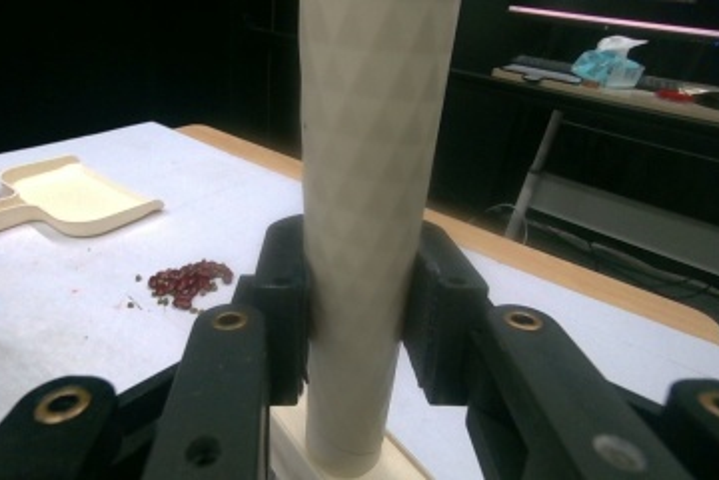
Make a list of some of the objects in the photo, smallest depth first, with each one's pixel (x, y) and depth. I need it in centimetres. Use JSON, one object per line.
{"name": "red object", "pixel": [668, 95], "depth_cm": 104.1}
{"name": "blue tissue pack", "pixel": [608, 69], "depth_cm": 109.1}
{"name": "black keyboard", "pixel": [646, 83], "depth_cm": 114.2}

